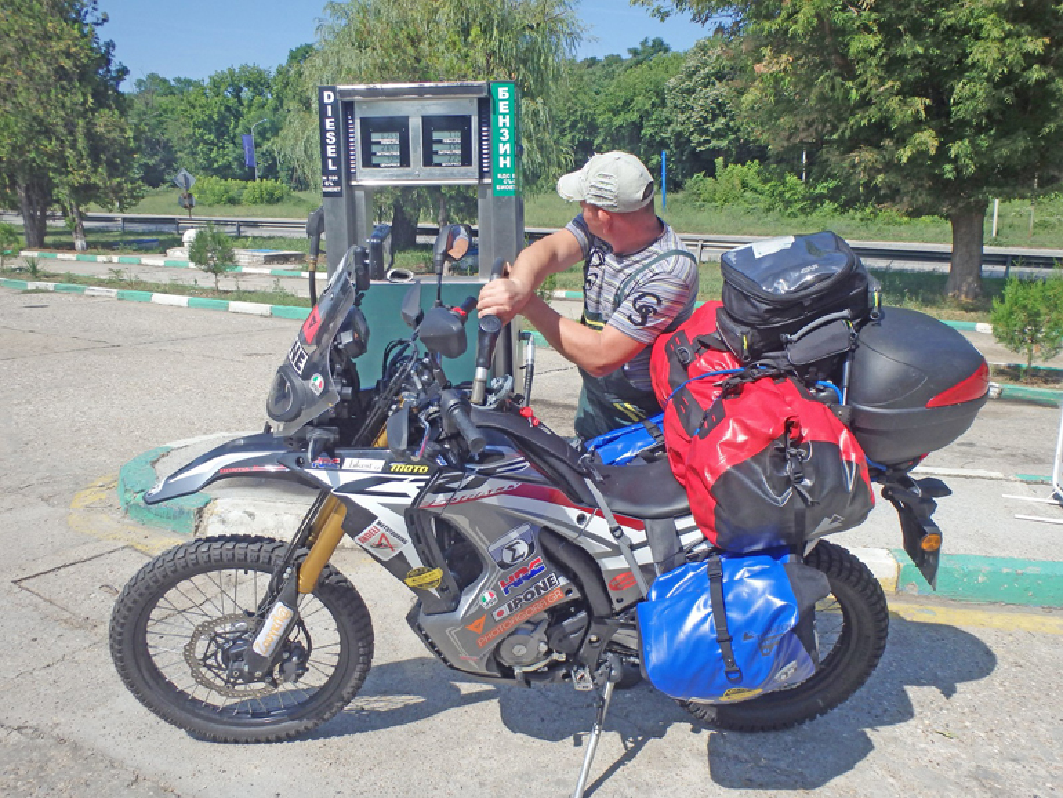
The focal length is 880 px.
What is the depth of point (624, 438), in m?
2.971
